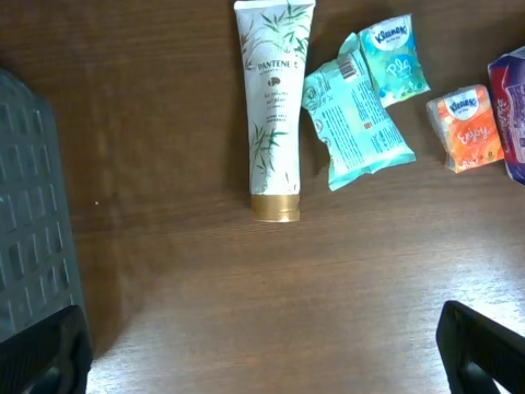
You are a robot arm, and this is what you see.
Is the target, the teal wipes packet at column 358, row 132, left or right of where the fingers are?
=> Right.
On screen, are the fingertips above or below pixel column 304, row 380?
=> Above.
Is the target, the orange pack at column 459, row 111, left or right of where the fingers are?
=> Right.
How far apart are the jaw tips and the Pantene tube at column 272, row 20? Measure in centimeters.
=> 30.7 centimeters.
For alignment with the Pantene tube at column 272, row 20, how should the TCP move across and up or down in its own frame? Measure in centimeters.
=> Right: 0.7 centimeters, up: 7.5 centimeters.
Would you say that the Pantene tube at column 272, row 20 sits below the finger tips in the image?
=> No.
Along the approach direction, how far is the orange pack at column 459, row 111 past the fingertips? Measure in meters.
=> 0.269 meters.
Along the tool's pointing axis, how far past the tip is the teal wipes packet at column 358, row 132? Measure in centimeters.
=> 25.0 centimeters.
